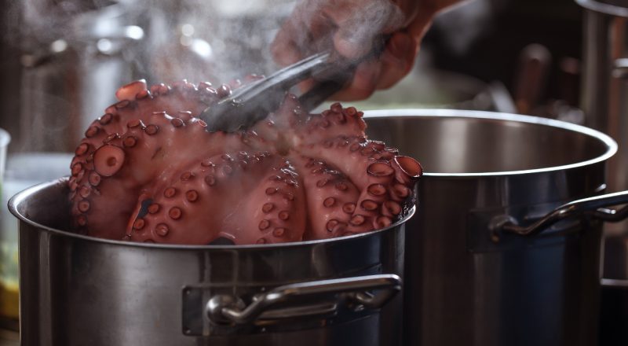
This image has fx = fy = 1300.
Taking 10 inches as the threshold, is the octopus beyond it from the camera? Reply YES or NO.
YES
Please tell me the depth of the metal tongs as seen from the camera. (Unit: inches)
38.3 inches
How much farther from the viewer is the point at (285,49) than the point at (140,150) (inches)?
9.0 inches
